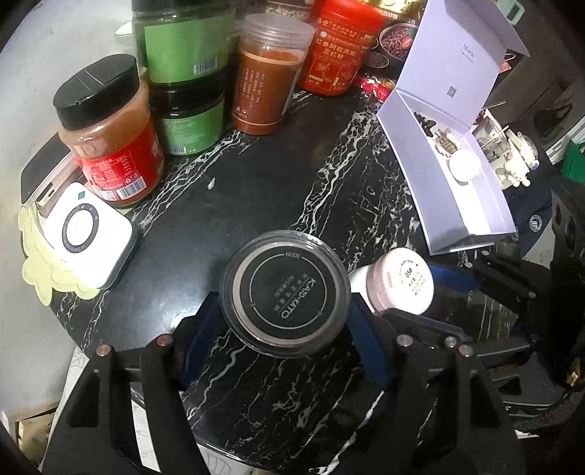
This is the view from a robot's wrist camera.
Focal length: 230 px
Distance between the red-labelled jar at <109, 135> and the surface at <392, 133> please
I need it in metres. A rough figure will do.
0.32
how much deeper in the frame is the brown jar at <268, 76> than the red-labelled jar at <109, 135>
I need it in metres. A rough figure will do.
0.06
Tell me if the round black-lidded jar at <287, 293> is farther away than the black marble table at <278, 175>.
no
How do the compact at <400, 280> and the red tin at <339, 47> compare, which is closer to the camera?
compact
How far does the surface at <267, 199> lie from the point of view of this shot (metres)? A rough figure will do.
0.19
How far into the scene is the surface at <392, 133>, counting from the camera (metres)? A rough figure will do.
0.27
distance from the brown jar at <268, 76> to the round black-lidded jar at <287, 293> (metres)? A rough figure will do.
0.16
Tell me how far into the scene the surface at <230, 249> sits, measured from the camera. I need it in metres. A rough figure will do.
0.17
